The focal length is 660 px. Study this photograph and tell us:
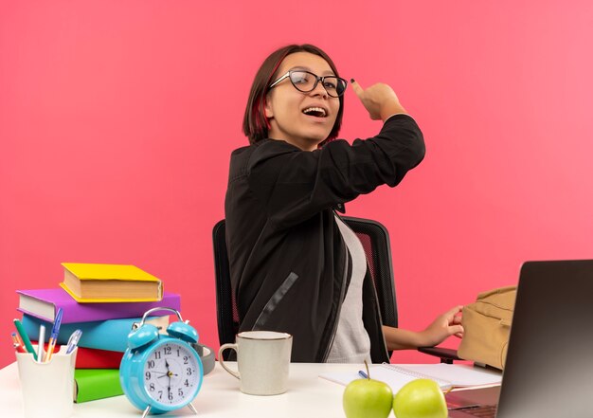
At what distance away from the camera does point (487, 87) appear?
3021 mm

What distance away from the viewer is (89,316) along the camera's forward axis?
1.04 m

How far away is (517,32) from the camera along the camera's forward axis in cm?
304

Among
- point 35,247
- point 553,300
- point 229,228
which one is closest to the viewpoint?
point 553,300

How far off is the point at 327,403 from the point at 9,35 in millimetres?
2353

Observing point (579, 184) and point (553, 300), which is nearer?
point (553, 300)

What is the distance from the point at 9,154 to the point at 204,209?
83 cm

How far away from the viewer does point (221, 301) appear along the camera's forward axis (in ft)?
5.75

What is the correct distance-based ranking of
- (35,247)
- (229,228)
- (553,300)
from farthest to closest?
1. (35,247)
2. (229,228)
3. (553,300)

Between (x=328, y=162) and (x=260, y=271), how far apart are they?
1.13ft

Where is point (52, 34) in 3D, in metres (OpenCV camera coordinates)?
(-1.02, -0.73, 2.76)

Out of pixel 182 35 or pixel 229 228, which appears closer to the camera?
pixel 229 228

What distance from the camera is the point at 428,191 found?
294cm

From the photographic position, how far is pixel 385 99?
182 cm

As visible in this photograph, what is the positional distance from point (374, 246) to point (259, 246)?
1.36ft

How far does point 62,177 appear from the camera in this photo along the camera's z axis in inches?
108

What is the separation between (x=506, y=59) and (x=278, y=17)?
1.07 metres

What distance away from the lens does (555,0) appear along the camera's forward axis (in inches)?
120

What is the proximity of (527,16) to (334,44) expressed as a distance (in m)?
0.91

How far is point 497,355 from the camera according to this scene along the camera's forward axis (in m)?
1.26

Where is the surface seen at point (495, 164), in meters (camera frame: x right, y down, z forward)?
(0.90, -0.20, 3.00)

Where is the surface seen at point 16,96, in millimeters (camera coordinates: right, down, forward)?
(-1164, -469, 2752)

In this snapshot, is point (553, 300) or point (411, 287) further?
point (411, 287)
